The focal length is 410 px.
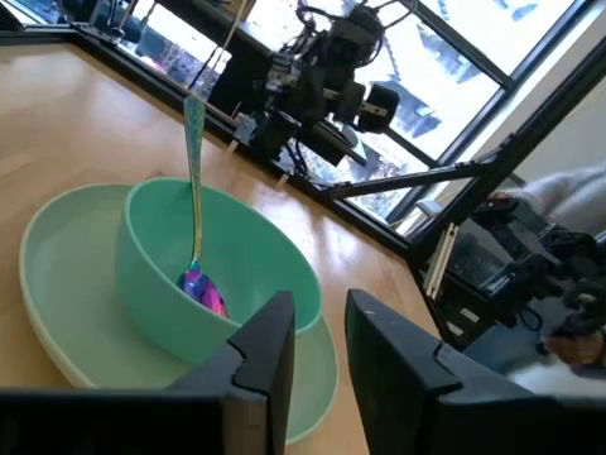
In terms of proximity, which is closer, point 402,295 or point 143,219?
point 143,219

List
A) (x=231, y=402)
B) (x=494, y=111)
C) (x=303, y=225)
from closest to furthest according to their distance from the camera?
(x=231, y=402), (x=303, y=225), (x=494, y=111)

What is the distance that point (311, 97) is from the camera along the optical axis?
54.5 cm

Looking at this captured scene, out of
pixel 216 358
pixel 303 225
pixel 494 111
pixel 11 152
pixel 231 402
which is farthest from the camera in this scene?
pixel 494 111

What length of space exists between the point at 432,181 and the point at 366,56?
1.045 feet

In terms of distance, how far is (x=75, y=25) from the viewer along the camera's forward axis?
2.207ft

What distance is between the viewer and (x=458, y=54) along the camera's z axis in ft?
9.609

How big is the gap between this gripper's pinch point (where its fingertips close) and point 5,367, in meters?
0.198

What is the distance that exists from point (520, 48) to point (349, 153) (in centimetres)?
252.5

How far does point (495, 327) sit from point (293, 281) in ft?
2.193

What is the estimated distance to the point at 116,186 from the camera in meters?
0.343

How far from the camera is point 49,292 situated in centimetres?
24.4

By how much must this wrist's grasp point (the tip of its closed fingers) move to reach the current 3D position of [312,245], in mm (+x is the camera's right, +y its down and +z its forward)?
(10, 7, 498)

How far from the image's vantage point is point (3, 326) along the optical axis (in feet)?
0.734

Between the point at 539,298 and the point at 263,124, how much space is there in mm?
631

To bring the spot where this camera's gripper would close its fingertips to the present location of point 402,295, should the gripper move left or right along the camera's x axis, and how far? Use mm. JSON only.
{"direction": "right", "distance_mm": 157}

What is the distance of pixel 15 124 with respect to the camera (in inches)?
15.24

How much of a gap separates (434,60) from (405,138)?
571mm

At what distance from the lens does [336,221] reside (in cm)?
76.5

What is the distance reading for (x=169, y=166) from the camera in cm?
53.1

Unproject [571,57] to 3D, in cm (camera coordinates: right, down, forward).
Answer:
(169.5, -107.6, 269.5)

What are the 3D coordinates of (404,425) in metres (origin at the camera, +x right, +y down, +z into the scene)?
(0.016, 0.031, 0.064)

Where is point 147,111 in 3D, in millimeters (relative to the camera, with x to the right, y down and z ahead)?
(-248, -183, 632)

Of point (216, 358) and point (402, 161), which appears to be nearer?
point (216, 358)

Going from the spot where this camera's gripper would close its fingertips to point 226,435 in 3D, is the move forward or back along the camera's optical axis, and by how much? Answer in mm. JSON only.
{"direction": "back", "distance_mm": 74}

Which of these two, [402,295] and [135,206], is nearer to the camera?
[135,206]

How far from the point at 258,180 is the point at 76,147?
31.5 centimetres
